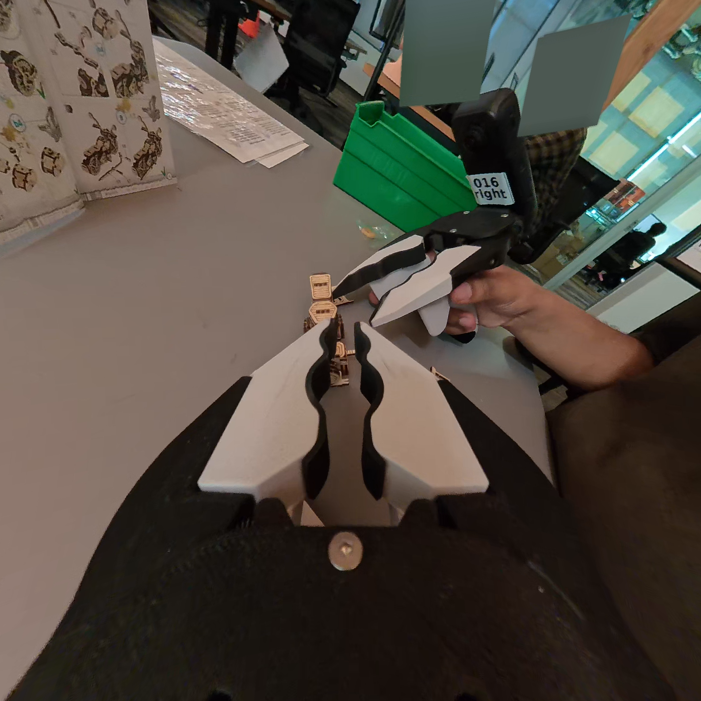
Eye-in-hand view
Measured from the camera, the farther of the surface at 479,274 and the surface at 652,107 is the surface at 652,107.
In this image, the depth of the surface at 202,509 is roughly 6.0 cm.
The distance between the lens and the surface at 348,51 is 371.7 cm.
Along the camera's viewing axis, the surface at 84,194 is 20.9 cm out.
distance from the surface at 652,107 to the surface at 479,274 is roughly 651.2 cm
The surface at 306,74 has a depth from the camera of 262.3 cm.
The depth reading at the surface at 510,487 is 6.4 cm.
